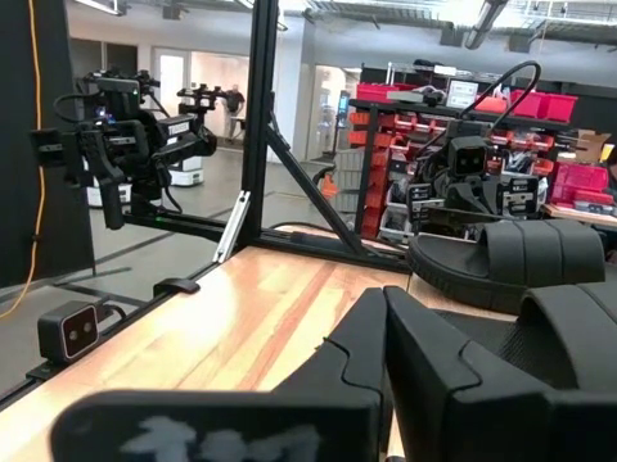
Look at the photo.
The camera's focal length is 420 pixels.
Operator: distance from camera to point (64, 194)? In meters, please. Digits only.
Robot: 2.26
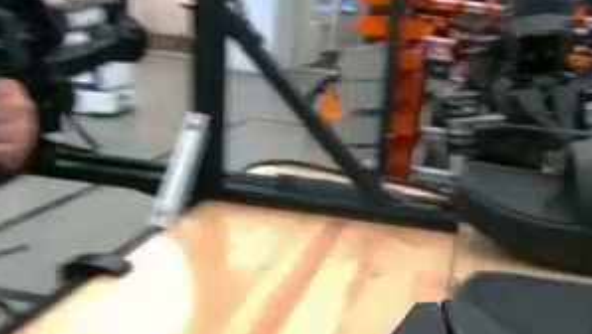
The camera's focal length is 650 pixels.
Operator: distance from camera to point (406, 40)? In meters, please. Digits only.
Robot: 2.46
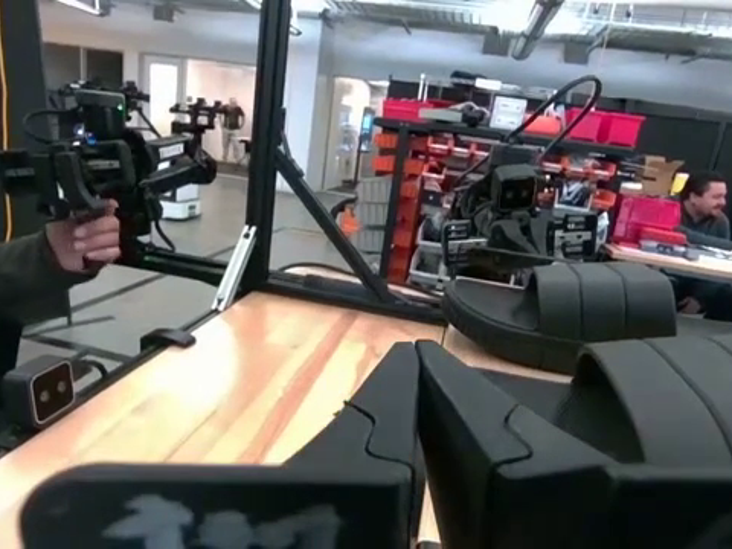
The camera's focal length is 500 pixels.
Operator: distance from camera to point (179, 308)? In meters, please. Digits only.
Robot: 2.72
